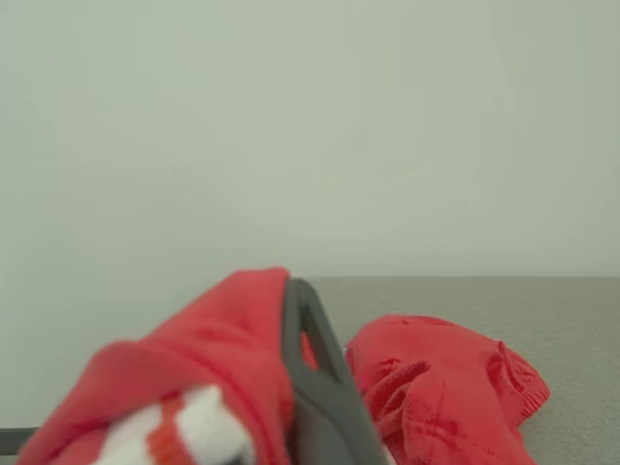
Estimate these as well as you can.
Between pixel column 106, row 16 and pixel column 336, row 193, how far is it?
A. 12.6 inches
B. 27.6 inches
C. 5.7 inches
A
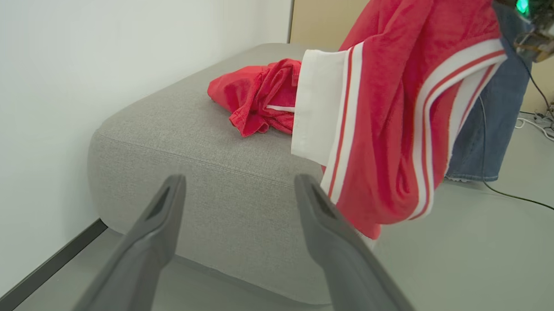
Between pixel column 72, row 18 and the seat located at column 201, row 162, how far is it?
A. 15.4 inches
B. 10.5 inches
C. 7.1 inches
A
